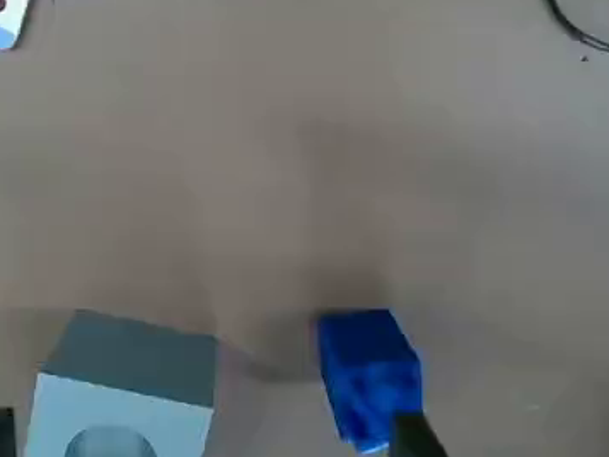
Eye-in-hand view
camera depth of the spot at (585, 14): 379mm
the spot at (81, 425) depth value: 330mm
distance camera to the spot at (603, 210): 416mm
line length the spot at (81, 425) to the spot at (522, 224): 278mm
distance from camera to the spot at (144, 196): 379mm
